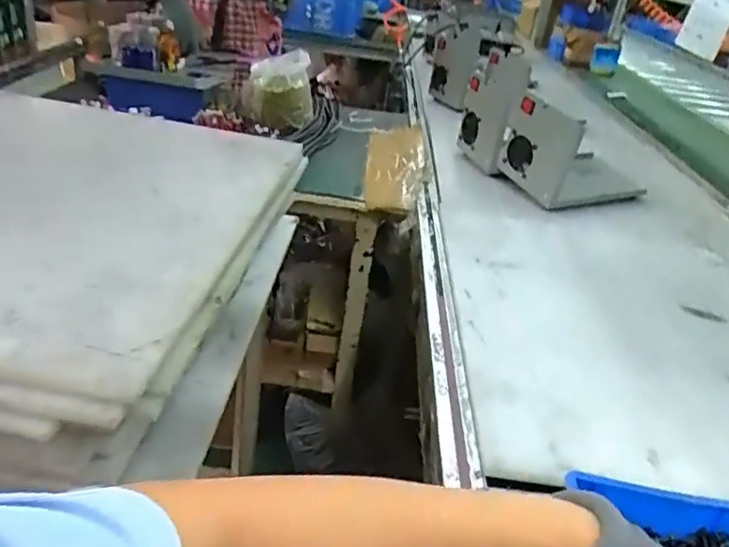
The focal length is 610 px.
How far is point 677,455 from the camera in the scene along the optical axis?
0.59m

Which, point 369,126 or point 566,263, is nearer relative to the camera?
point 566,263

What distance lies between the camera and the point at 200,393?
0.61 m

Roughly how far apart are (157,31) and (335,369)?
0.78 meters

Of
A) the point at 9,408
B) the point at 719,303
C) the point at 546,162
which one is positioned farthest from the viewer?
the point at 546,162

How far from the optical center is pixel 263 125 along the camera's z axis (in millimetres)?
1308

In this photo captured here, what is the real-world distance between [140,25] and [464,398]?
1.01 metres

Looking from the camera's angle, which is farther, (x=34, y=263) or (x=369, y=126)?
(x=369, y=126)

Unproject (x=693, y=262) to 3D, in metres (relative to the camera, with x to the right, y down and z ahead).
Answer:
(0.540, -0.018, 0.993)

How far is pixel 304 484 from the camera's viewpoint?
12.97 inches

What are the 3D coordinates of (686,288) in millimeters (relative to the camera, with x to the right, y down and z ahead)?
(482, 23, 908)

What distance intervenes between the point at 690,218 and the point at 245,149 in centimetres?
84.5

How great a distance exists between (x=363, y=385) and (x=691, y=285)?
826 mm

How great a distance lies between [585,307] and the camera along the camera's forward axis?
0.80m

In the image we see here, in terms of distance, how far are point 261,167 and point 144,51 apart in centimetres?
54.0

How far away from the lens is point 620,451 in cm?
58.0

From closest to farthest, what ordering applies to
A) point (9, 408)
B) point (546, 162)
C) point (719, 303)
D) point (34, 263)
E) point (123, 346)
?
point (9, 408) < point (123, 346) < point (34, 263) < point (719, 303) < point (546, 162)

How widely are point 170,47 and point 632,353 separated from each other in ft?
3.50

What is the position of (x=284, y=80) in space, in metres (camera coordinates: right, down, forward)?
(-0.170, -0.410, 1.285)

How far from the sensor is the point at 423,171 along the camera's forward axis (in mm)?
1194

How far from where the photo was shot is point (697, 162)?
1.68 m

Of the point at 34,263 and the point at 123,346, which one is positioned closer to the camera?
the point at 123,346

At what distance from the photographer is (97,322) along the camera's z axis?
0.47 m
